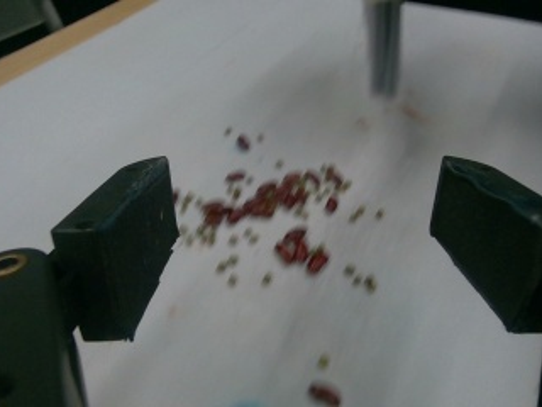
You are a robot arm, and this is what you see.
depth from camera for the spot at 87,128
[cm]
about 32.7 centimeters
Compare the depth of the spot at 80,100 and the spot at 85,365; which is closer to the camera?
the spot at 85,365
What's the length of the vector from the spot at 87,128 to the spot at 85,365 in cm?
about 21.1 centimeters
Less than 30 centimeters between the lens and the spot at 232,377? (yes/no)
yes
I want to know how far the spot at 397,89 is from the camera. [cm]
about 34.0 centimeters
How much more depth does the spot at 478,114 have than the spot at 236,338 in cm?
about 11.2 centimeters
